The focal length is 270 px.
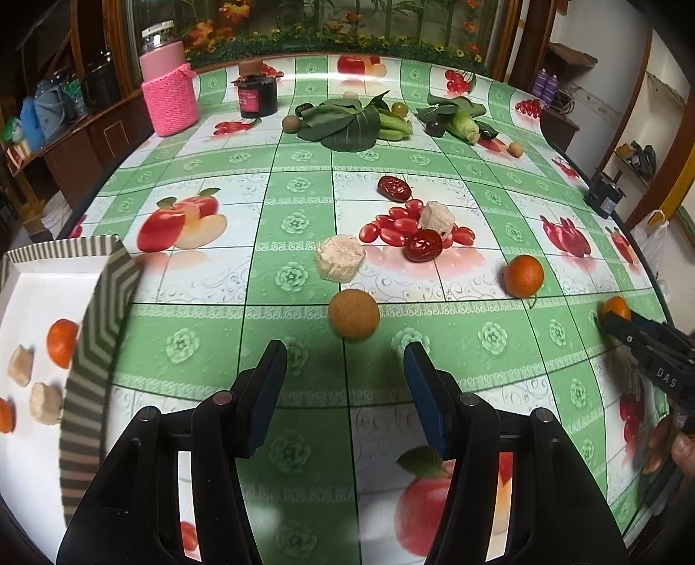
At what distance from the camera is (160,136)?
0.294 metres

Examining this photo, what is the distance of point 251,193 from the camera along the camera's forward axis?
8.39 inches

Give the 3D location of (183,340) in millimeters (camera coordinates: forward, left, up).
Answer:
(138, 97, -33)

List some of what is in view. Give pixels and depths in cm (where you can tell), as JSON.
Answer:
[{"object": "zigzag-striped wall", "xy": [98, 330]}, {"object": "black jar", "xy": [257, 94], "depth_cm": 28.5}, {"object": "pink-covered jar", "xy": [167, 87], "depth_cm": 23.1}, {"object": "brownish round fruit", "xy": [354, 314], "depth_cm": 13.4}]

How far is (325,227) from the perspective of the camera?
19.4cm

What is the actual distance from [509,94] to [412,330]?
579 millimetres

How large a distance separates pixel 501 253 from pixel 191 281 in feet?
0.778

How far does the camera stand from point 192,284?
0.523ft

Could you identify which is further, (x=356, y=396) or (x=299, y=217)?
(x=299, y=217)

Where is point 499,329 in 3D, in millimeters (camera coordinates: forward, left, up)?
(155, -103, -30)

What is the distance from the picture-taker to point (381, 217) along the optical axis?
0.669 feet

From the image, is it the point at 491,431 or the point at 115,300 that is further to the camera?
the point at 115,300

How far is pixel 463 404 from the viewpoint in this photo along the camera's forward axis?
74 mm

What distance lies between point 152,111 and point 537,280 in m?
0.492

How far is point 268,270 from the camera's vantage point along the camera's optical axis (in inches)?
6.67

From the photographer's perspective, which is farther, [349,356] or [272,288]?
[272,288]

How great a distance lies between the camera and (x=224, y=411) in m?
0.070

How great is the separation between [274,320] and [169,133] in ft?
1.182
